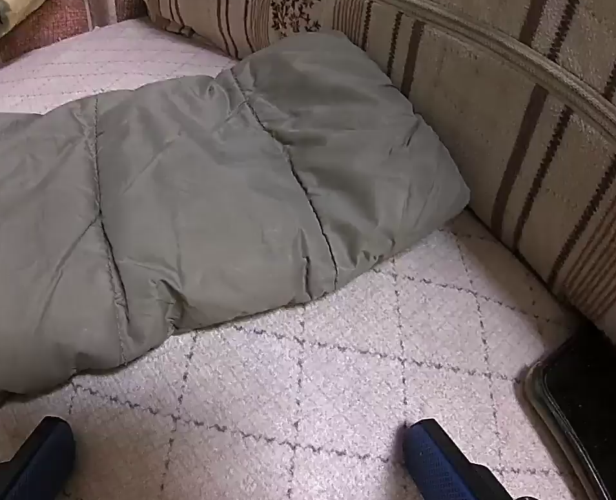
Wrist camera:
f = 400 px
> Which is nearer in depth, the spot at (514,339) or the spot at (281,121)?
The spot at (514,339)
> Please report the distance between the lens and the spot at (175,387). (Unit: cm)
11.7 centimetres
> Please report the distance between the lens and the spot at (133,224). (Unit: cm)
13.1 centimetres
